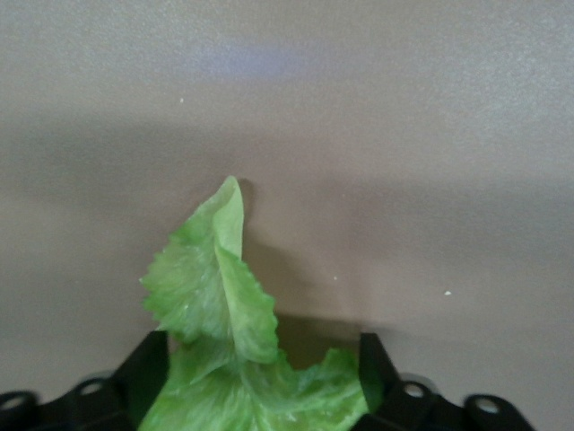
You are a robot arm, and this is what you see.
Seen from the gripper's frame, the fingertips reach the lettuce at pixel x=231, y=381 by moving 1.3 cm left, 0.4 cm down and 2.4 cm back.
